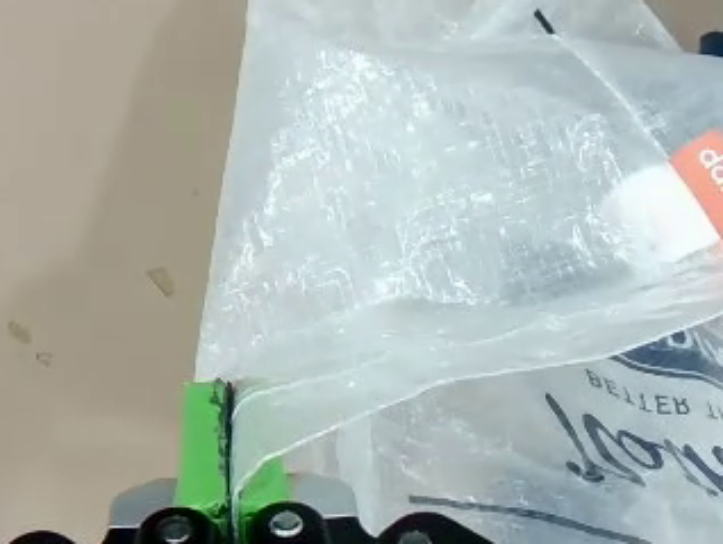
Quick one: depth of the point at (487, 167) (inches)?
about 8.0 in
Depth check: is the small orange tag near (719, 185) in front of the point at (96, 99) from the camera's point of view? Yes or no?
yes
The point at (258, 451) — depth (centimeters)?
about 13.9 cm
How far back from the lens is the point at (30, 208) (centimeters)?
about 29.2 cm
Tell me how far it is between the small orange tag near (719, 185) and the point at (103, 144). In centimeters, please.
about 21.5 cm
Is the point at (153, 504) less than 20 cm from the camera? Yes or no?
yes
